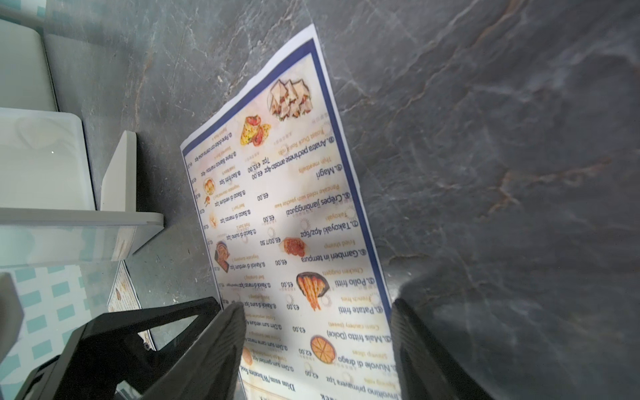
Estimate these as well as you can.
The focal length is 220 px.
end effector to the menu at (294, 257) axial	3.8 centimeters
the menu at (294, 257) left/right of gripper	Left
